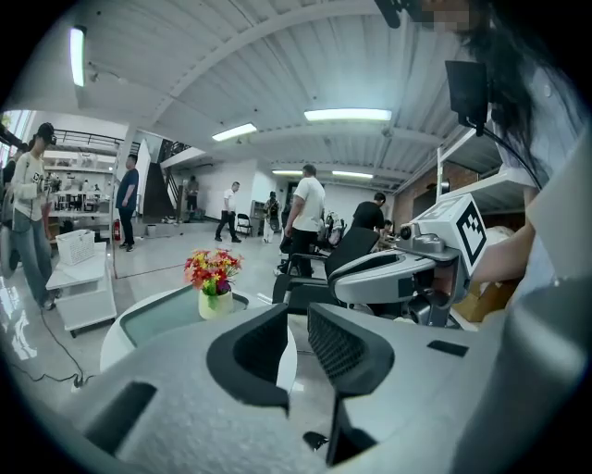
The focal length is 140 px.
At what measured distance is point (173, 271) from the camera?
152.4 cm

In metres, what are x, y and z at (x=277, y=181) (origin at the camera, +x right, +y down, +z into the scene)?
(-0.757, -2.067, 5.204)

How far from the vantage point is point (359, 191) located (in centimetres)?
476.1

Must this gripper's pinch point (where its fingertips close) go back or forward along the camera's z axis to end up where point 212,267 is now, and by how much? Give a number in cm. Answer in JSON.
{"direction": "forward", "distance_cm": 20.3}

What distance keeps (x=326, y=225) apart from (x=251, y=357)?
3246 mm

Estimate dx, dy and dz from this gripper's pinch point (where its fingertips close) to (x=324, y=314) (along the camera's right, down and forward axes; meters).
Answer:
(0.011, 0.001, -0.023)

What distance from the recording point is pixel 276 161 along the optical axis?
15.203 feet

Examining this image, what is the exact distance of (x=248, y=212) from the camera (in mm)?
4597

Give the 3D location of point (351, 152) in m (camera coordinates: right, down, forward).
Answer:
(1.432, -2.177, 3.223)

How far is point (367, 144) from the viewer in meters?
2.671

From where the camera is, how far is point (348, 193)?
15.858 ft

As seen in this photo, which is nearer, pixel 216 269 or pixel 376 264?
pixel 376 264

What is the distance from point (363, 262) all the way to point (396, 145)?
3.574 metres

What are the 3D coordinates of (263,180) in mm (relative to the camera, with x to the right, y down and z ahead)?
(-1202, -1985, 4773)

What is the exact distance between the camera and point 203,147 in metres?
3.311

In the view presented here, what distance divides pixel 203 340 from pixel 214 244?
356.2 centimetres

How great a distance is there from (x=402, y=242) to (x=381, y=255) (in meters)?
0.037

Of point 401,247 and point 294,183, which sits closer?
point 401,247

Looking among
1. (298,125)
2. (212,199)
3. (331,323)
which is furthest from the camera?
(212,199)

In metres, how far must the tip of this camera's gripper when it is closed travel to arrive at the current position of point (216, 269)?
0.285

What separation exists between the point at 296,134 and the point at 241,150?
2095 millimetres

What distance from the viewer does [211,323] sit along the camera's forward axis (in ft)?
0.213

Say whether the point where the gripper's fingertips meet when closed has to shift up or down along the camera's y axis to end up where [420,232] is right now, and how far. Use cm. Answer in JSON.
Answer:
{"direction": "up", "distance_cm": 5.6}

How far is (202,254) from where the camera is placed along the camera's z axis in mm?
338

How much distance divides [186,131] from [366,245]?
457.7 cm

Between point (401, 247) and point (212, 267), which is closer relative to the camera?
point (401, 247)

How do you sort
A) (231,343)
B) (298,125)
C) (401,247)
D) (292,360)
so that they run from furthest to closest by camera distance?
1. (298,125)
2. (292,360)
3. (401,247)
4. (231,343)
